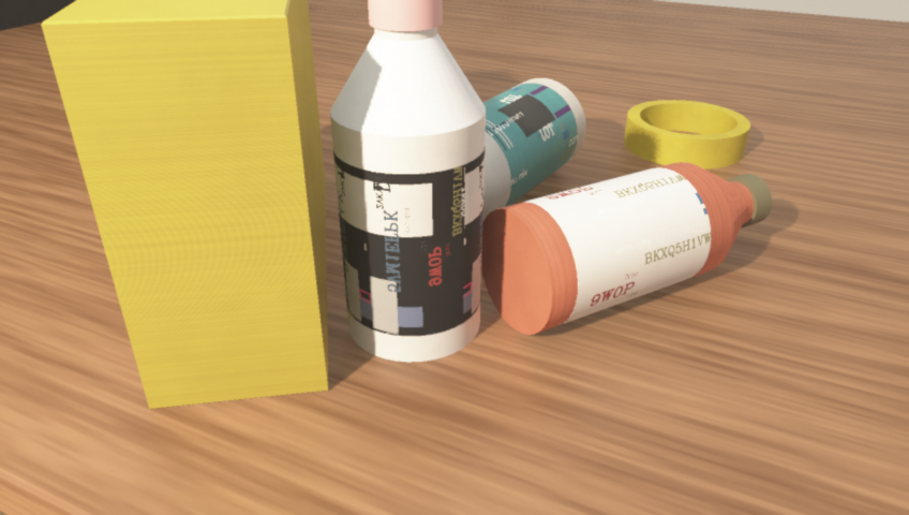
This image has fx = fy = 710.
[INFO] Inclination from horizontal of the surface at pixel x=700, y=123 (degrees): 90
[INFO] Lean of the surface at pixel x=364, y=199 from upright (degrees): 0
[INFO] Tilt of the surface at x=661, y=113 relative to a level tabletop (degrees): 90
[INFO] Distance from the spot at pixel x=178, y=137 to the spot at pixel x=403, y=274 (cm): 10.9
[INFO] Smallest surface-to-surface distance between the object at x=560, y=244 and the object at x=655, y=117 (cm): 10.9
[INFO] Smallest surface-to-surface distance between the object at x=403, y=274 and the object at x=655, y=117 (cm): 24.4
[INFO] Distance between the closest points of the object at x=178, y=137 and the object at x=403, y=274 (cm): 1.1
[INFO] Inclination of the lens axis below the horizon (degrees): 30
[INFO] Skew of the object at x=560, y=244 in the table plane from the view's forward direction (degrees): 60
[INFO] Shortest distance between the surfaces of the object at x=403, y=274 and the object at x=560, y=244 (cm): 0.7
